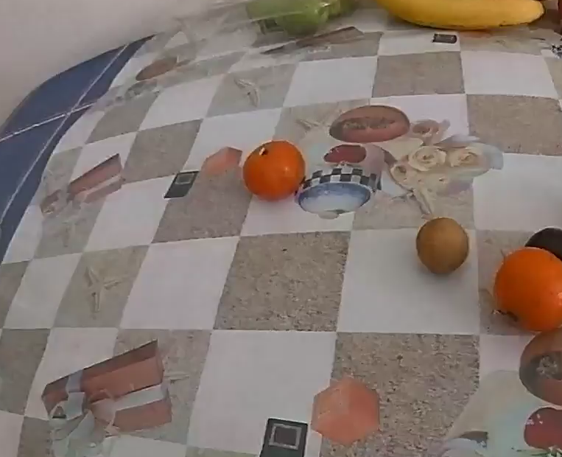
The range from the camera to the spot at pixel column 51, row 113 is 54 centimeters.
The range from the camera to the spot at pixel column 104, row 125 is 42 centimeters.
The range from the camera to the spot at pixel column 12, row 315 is 31 centimeters.
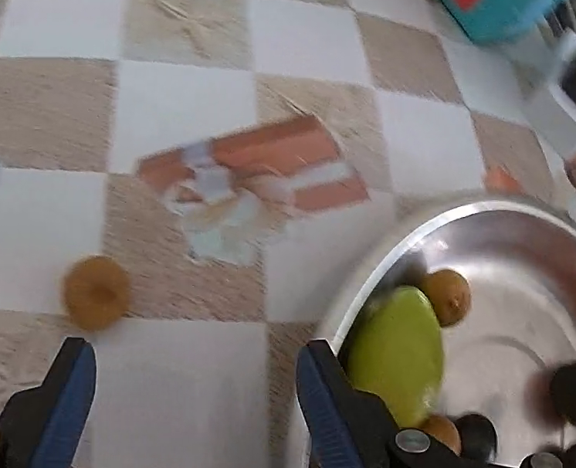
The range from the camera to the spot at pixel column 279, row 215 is 21 centimeters.
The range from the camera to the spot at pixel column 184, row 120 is 21 centimeters.
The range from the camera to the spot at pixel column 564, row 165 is 29 centimeters.
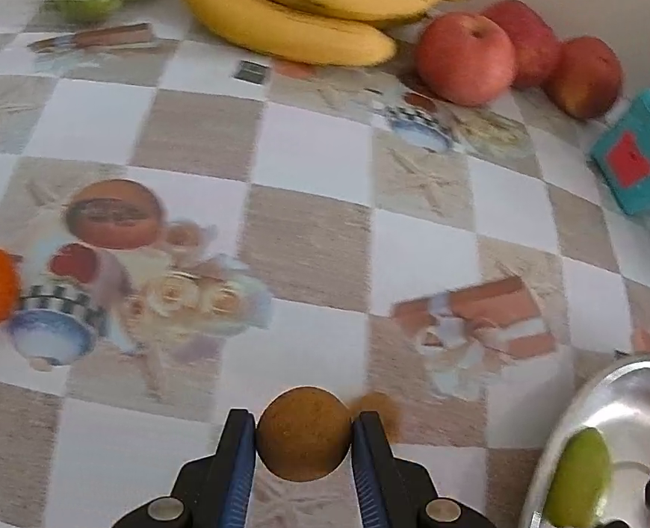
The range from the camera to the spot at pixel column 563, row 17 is 37 centimeters.
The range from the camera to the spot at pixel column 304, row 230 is 23 centimeters.
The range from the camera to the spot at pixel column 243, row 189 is 24 centimeters.
